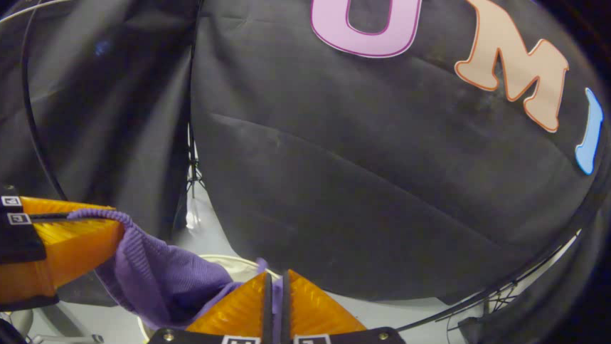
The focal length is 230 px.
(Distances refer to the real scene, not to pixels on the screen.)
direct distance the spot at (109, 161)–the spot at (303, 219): 24.7 inches
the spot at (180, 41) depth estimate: 19.0 inches
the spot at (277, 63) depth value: 19.8 inches
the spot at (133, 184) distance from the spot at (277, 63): 23.0 inches
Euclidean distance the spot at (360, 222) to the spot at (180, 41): 31.4 inches
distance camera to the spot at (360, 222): 24.4 inches
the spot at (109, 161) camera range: 18.7 inches
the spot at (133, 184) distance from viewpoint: 21.9 inches
